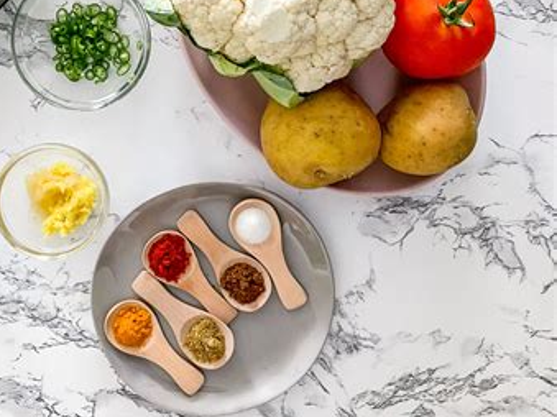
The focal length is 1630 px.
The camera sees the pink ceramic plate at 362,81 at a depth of 1209 mm.
